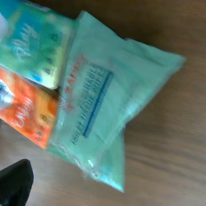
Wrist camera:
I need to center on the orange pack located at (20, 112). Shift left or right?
Left.
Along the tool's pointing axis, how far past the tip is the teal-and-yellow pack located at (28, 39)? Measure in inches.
Roughly 2.8 inches ahead of the tips.
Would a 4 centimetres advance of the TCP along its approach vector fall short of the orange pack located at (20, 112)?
Yes
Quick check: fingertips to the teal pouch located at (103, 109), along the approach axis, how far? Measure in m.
Close to 0.042 metres.
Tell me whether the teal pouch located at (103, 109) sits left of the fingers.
Yes
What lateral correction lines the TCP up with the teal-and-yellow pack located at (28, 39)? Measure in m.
Close to 0.071 metres to the left.
